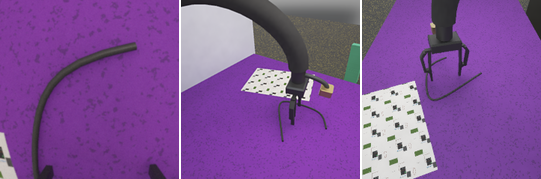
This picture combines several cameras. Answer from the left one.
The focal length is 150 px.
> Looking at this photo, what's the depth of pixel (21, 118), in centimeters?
14.0
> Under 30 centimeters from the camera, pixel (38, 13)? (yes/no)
Yes
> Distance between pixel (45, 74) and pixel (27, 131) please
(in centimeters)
5.9
